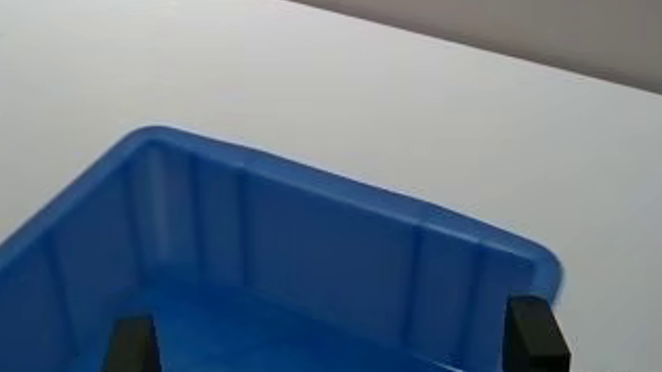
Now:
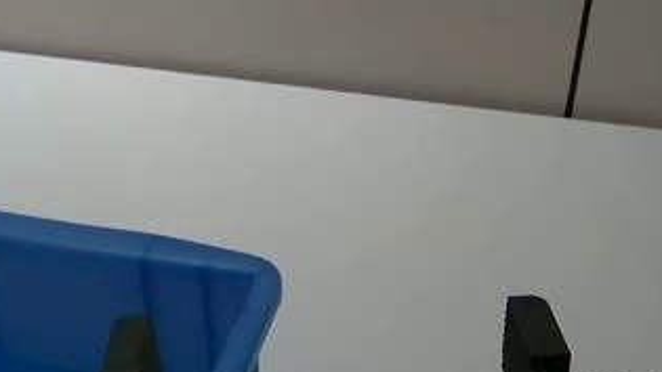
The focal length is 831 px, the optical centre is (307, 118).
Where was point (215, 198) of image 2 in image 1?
[452, 169]
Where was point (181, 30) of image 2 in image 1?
out of view
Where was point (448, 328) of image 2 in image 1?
out of view
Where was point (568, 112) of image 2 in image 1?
out of view
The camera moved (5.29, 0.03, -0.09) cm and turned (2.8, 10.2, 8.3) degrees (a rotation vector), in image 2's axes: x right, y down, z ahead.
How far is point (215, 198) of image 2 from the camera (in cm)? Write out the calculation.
Same point in image 1: (452, 169)
Lens distortion: small
With the camera's turn undone = (452, 169) rotated by (-2.8, -10.2, -8.3) degrees = (312, 198)
Disparity in x = 312 − 215 = 97 px
Pixels from centre = 312 − 307 = 5 px
Depth = (focal length × move right − pixels from centre × move ahead) / disparity = (831 × 5.29 − 5 × (-0.09)) / 97 = (4395.99 − (-0.45)) / 97 = 4396.44 / 97 = 45.3 cm
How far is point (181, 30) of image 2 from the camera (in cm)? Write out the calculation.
Same point in image 1: out of view, so can't triangulate
Depth by eye ≈ 56.3 cm
